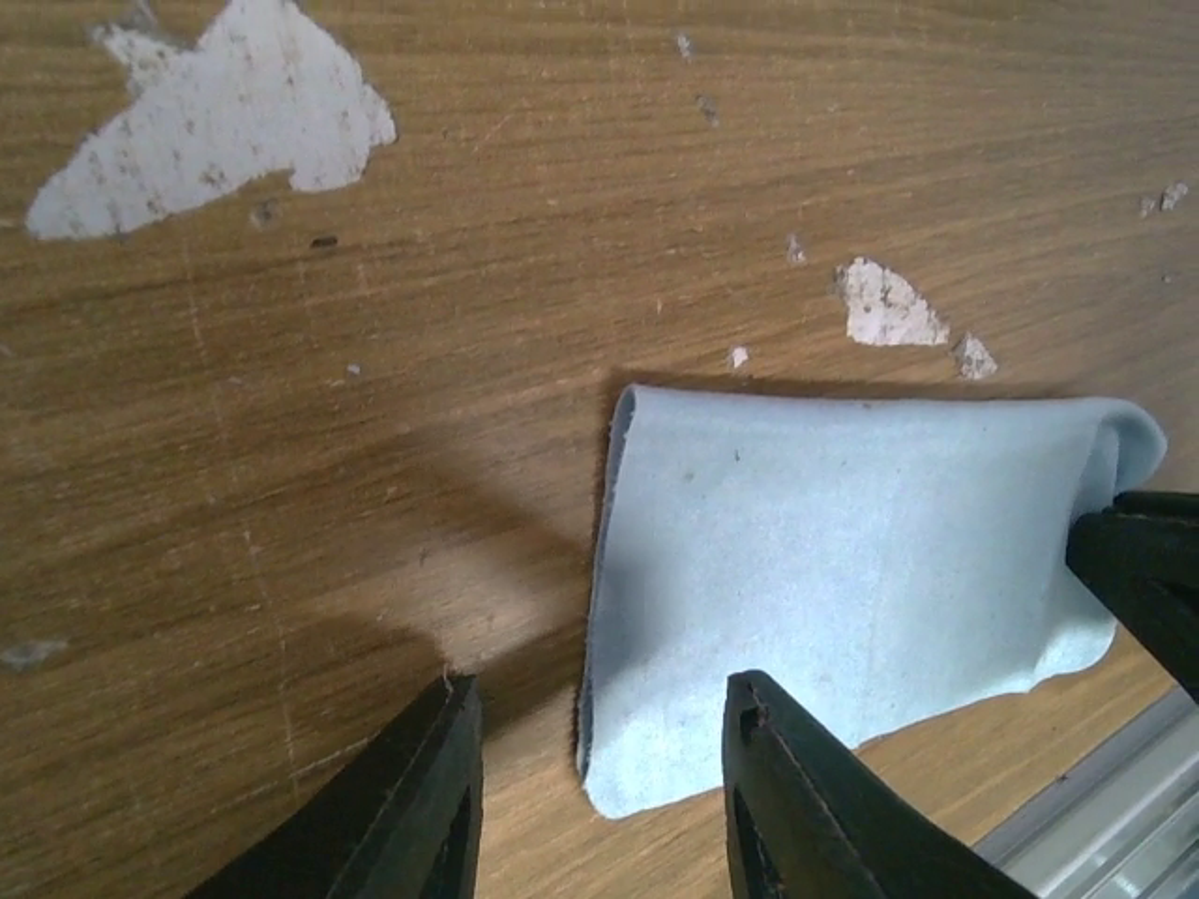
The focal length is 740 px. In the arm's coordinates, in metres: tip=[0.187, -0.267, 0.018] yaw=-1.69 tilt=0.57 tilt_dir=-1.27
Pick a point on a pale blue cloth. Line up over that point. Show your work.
Pale blue cloth: pixel (858, 551)
Where the gripper would land: (564, 684)
Offset right in the image ≈ 0.057 m
Offset up in the image ≈ 0.010 m
Image right, in the arm's axes = (cos(yaw), sin(yaw)) = (cos(-1.69), sin(-1.69)) = (-0.119, -0.993)
Image up, in the arm's axes = (-sin(yaw), cos(yaw)) = (0.993, -0.119)
Move = offset right × image right + offset up × image up = 0.057 × (-0.119, -0.993) + 0.010 × (0.993, -0.119) = (0.003, -0.058) m
Target = tip + move = (0.187, -0.267) + (0.003, -0.058) = (0.190, -0.325) m
Distance to move = √(0.003² + (-0.058)²) = 0.058 m
Lined up already (within 0.02 m)? 0.058 ≥ 0.02, so no
